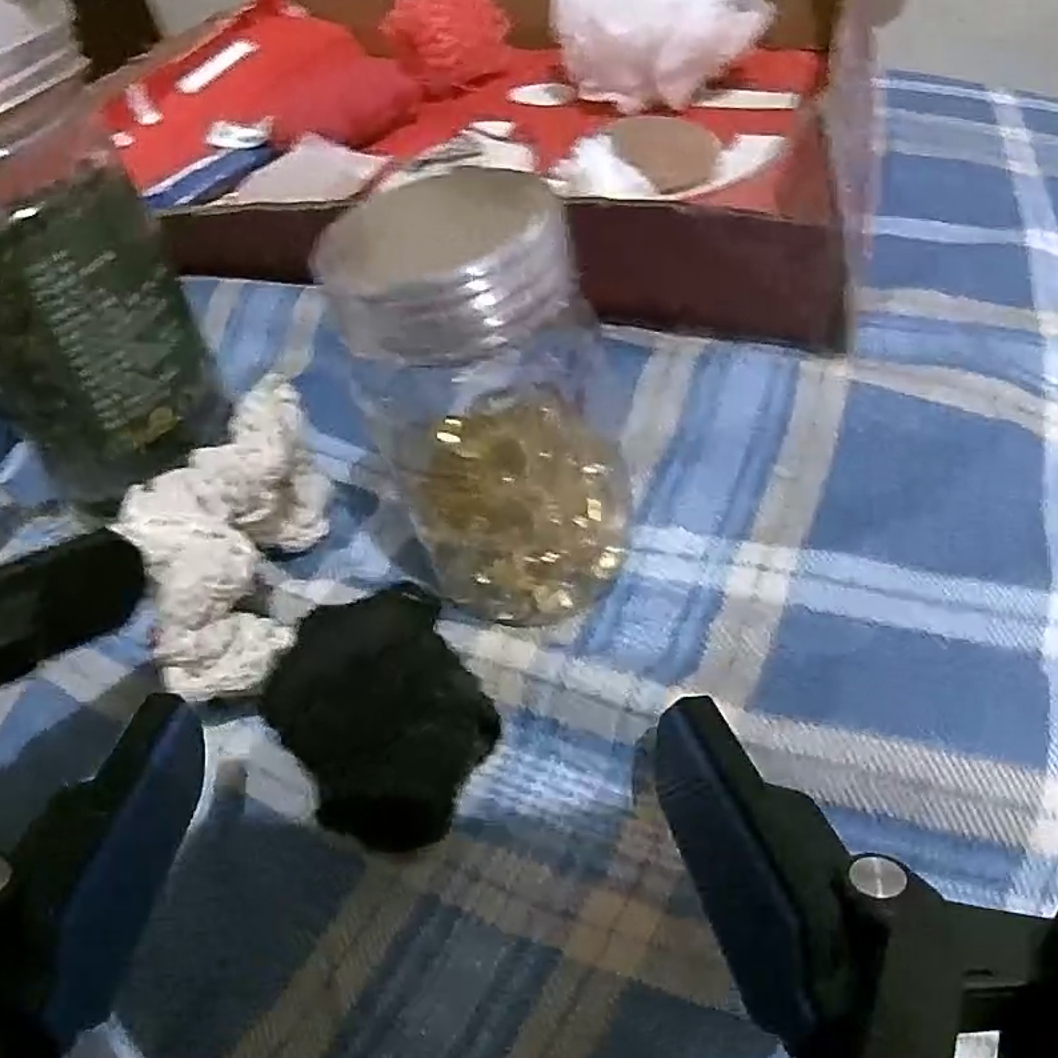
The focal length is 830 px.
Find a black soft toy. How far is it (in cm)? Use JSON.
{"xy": [385, 728], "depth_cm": 12.3}
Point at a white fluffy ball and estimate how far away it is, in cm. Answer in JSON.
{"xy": [652, 8], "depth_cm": 28.8}
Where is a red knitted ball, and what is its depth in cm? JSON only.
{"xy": [445, 28], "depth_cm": 35.3}
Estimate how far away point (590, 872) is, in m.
0.124
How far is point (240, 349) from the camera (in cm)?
25.9
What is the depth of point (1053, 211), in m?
0.213
